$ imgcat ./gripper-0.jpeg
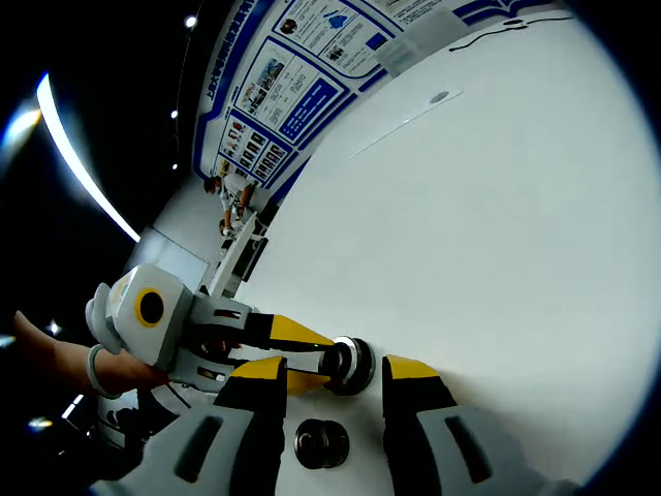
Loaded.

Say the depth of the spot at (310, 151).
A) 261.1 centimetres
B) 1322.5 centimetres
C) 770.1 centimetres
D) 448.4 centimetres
A
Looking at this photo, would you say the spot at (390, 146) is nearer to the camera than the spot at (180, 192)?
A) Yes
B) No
A
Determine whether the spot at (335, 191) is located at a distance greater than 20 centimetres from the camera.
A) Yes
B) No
A
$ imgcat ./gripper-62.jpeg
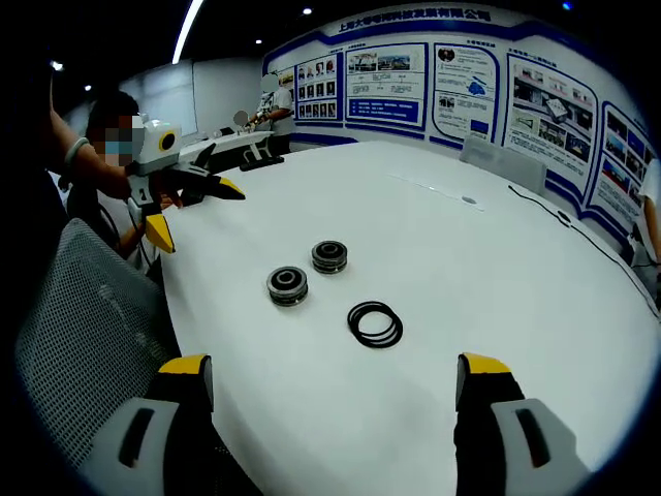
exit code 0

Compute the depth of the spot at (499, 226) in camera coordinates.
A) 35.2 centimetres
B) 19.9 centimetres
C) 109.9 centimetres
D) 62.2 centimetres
A
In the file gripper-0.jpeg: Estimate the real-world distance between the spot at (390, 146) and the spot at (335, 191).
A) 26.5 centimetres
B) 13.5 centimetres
B
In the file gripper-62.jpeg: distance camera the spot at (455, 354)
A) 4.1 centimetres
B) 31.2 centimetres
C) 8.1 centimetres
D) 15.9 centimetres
D
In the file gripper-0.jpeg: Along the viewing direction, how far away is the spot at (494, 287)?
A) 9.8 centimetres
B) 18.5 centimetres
A
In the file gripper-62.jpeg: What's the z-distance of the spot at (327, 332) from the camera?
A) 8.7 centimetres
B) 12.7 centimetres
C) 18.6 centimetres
C
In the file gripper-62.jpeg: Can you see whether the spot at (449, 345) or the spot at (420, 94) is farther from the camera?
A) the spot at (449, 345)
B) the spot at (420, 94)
B
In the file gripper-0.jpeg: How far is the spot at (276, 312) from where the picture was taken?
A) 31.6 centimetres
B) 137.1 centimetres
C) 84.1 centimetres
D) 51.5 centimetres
A
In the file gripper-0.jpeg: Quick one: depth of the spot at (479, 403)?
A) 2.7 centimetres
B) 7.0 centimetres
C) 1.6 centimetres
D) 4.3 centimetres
B
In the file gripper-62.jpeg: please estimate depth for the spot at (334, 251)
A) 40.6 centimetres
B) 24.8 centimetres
B
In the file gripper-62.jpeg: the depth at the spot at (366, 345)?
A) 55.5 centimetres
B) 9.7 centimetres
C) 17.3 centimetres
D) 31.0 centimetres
C
